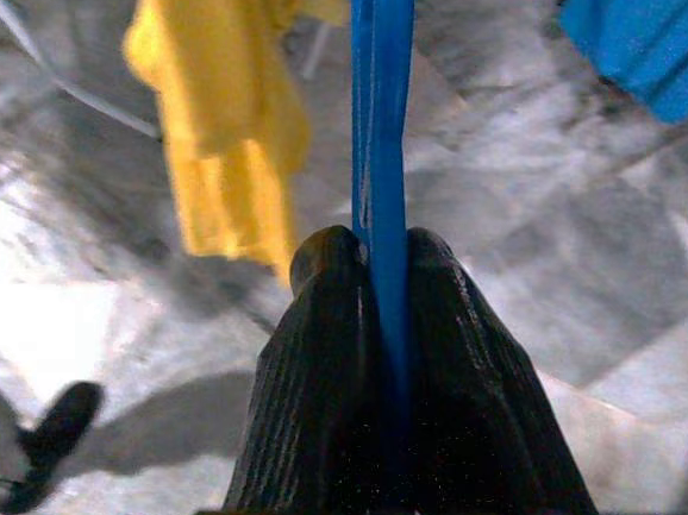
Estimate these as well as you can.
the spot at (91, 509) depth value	673 mm
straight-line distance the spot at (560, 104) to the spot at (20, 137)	1144 mm
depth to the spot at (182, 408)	738 mm
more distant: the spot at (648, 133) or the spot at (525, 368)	the spot at (648, 133)
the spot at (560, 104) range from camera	1090 mm
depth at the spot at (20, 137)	931 mm
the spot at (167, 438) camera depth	719 mm
